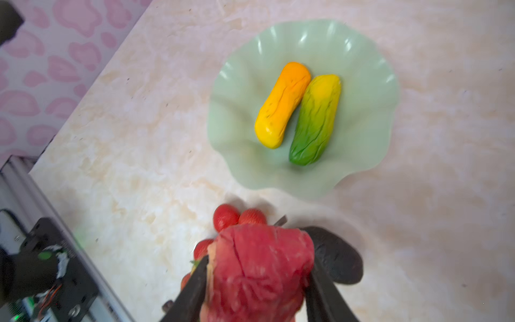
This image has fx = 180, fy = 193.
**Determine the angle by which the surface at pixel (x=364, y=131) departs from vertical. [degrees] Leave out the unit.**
34

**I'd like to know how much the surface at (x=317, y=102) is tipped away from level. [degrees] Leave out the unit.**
11

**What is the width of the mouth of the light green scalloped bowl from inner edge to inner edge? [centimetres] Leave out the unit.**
20.7

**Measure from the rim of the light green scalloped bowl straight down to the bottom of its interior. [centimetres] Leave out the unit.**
5.6

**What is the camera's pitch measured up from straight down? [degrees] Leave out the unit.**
20

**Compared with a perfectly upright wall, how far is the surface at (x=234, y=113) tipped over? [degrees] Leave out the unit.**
31

